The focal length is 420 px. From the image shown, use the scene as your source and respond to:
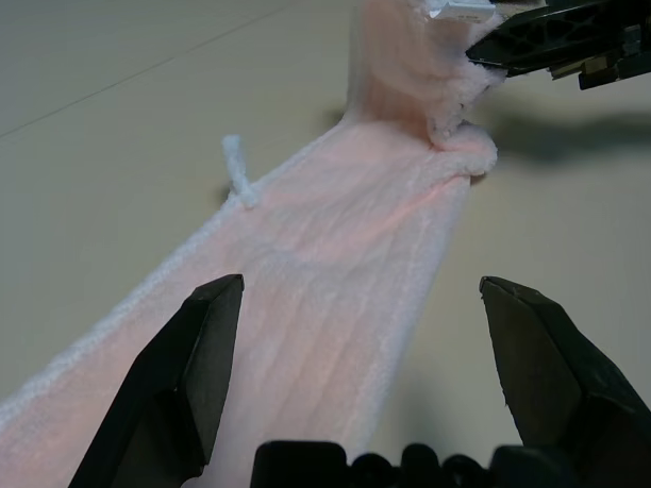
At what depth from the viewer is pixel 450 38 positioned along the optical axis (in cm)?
24.2

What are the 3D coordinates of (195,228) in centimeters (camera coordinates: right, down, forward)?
(-8.1, -1.0, 26.2)

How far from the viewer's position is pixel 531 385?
9.0 cm

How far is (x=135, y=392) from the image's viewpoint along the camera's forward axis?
0.240 feet

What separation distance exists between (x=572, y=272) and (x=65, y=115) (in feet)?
1.399

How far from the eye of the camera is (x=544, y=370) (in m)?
0.085

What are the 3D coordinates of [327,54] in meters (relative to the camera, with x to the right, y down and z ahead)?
(0.002, -0.214, 0.475)

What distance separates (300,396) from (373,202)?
0.122 meters

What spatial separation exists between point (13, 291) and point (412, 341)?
8.53 inches

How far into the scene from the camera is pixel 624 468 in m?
0.067

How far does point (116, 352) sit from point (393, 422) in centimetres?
12.8

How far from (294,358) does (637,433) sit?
143 millimetres

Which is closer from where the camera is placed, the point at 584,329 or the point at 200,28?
the point at 584,329

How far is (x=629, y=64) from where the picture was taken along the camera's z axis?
0.236 m

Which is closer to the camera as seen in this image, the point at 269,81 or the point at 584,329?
the point at 584,329

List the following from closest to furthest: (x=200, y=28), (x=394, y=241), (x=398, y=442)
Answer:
1. (x=398, y=442)
2. (x=394, y=241)
3. (x=200, y=28)

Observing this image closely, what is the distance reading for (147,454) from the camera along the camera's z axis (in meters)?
0.070

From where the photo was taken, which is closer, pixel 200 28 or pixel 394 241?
pixel 394 241

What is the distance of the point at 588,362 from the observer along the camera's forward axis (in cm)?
7.8

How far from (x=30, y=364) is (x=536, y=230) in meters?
0.285

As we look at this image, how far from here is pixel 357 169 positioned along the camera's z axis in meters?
0.276

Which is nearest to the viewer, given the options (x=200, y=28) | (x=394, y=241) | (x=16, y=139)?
(x=394, y=241)

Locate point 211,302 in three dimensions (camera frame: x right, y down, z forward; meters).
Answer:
(-0.027, 0.014, 0.100)
